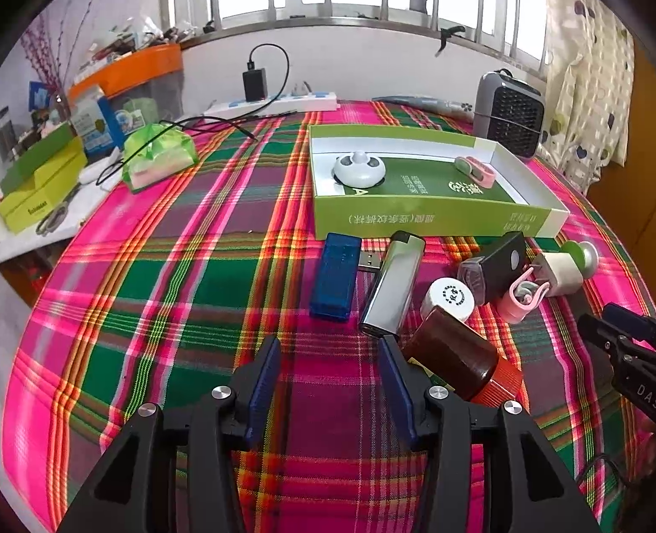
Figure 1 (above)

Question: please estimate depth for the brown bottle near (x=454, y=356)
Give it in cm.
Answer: roughly 8.9 cm

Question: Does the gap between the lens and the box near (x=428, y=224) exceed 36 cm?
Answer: no

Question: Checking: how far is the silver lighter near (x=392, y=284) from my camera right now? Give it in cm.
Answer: roughly 14.0 cm

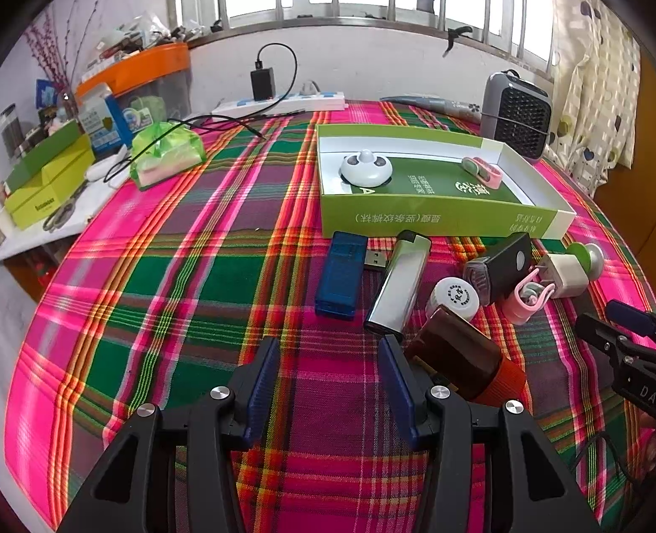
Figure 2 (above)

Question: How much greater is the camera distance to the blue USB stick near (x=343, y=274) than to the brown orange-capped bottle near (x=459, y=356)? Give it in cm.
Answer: roughly 4.8 cm

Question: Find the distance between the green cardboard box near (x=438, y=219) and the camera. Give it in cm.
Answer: roughly 16.4 cm

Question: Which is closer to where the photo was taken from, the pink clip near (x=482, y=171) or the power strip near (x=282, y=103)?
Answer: the pink clip

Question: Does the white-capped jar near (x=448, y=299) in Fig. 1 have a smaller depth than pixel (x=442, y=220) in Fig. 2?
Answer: yes

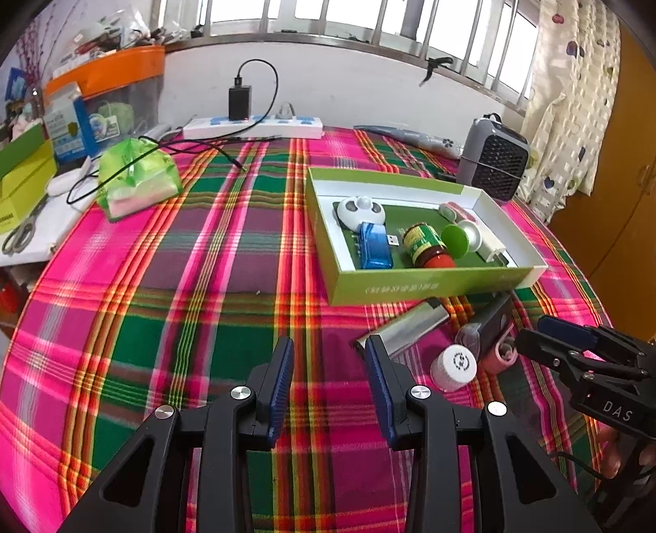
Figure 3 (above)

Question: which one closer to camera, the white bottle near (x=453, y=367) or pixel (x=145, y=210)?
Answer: the white bottle near (x=453, y=367)

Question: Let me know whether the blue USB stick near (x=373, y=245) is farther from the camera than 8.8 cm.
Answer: yes

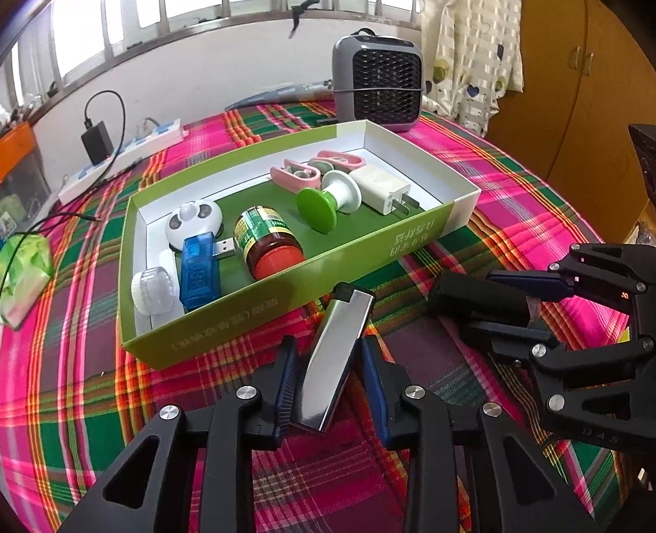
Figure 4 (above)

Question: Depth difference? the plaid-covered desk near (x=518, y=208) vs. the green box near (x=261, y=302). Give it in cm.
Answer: roughly 8.9 cm

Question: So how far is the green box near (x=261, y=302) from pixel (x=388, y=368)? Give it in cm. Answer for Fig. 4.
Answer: roughly 6.4 cm

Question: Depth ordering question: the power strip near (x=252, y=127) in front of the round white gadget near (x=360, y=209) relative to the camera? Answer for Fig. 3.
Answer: no

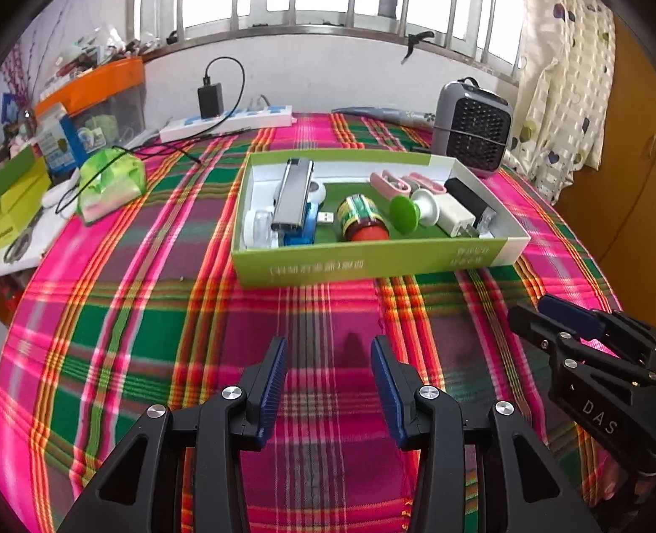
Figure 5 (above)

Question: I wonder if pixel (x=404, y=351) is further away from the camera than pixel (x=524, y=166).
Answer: no

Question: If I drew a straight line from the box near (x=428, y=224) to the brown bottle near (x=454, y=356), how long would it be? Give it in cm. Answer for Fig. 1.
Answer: roughly 10.4 cm

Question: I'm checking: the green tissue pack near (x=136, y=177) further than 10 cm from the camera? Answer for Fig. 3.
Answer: yes

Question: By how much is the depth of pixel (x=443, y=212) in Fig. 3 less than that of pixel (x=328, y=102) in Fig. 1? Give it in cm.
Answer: 11.7 cm

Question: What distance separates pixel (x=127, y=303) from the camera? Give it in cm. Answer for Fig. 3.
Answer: roughly 14.8 cm

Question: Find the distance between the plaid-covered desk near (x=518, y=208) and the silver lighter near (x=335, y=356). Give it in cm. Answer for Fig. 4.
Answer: roughly 23.3 cm

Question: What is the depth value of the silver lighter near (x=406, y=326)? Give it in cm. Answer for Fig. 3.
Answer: roughly 16.1 cm

